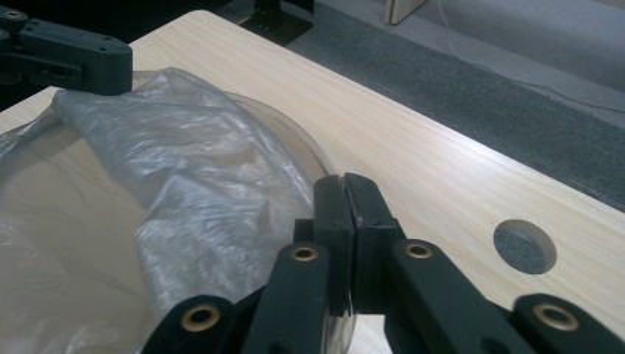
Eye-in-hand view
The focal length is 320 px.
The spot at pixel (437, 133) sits 346 mm from the camera.
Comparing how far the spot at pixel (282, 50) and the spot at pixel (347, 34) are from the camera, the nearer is the spot at pixel (282, 50).
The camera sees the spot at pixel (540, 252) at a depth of 266 mm.
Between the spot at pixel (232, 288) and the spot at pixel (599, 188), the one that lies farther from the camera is the spot at pixel (599, 188).
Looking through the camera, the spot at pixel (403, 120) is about 359 mm away.
